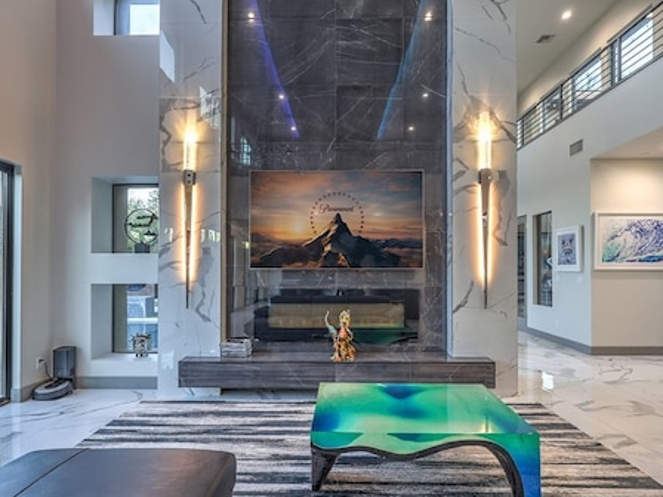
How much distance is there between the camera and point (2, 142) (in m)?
4.06

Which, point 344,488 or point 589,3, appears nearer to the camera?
point 344,488

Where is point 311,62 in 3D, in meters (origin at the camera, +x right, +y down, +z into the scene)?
(-0.21, -1.97, 4.67)

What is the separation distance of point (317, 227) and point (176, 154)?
1.61 meters

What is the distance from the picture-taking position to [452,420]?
2.47 m

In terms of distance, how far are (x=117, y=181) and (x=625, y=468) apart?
5.35m

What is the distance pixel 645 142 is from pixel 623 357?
9.99 ft

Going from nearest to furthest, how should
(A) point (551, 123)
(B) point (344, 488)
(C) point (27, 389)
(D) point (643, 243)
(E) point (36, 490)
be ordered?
(E) point (36, 490)
(B) point (344, 488)
(C) point (27, 389)
(D) point (643, 243)
(A) point (551, 123)

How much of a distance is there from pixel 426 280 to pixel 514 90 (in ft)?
7.03

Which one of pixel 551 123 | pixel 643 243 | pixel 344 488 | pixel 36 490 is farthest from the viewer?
pixel 551 123

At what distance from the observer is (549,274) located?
8.08m

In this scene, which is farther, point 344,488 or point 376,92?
point 376,92

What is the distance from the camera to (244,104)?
4.66 metres

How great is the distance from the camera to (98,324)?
15.8ft

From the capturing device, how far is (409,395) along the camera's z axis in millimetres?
2949

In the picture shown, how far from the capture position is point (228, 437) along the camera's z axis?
328 cm

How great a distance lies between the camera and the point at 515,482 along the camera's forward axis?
2.26 metres

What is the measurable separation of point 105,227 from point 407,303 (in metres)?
3.53

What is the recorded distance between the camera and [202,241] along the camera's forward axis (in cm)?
441

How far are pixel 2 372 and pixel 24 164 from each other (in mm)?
2061

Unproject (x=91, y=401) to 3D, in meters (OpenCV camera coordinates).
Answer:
(-2.37, 1.51, 4.23)

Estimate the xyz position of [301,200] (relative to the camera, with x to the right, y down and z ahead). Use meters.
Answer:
(-0.32, -0.50, 4.60)

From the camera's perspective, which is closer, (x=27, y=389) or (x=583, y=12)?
(x=27, y=389)
